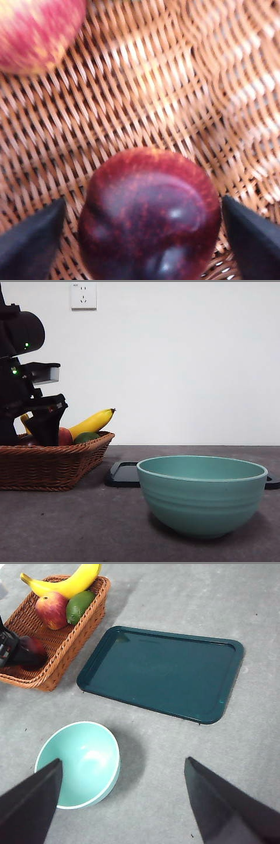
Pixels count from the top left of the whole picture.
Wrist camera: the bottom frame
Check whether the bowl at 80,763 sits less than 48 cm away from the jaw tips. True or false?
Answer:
true
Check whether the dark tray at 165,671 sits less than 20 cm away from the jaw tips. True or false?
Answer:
false
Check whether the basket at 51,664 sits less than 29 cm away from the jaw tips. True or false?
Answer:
false
